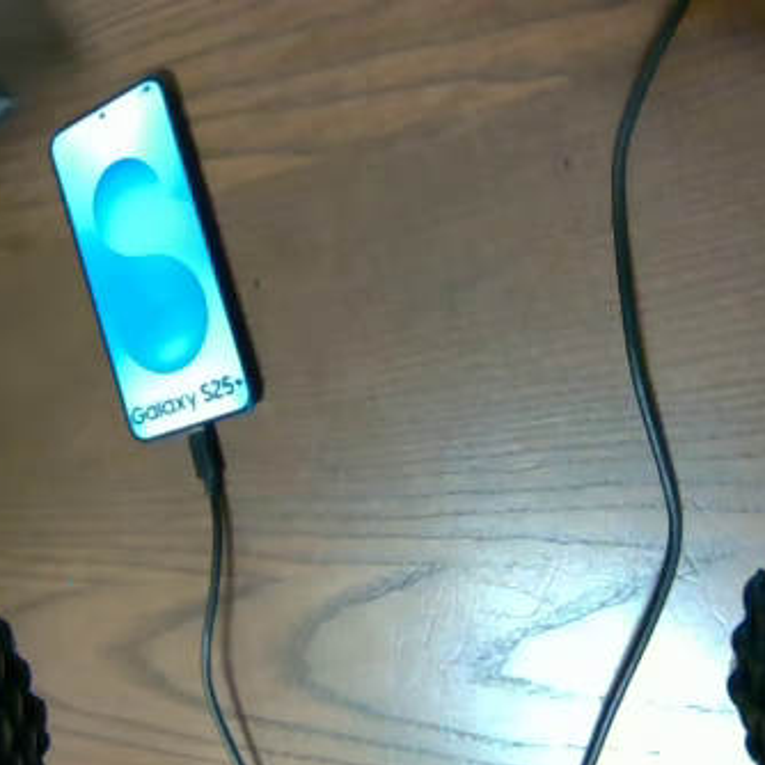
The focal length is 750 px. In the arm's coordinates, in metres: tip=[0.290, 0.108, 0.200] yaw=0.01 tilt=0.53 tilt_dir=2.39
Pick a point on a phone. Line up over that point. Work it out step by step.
Phone: pixel (124, 159)
Going straight down, the gripper lands at: (575, 465)
Error right in the image ≈ -0.202 m
Error up in the image ≈ 0.132 m
Image right, in the arm's axes = (cos(yaw), sin(yaw)) = (cos(0.01), sin(0.01)) = (1.000, 0.010)
Image up, in the arm's axes = (-sin(yaw), cos(yaw)) = (-0.010, 1.000)
Move = error right × image right + error up × image up = -0.202 × (1.000, 0.010) + 0.132 × (-0.010, 1.000) = (-0.203, 0.130) m
Target = tip + move = (0.290, 0.108) + (-0.203, 0.130) = (0.087, 0.238) m
Length of the move = √((-0.203)² + 0.130²) = 0.241 m
Already lined up (within 0.02 m)? 0.241 ≥ 0.02, so no
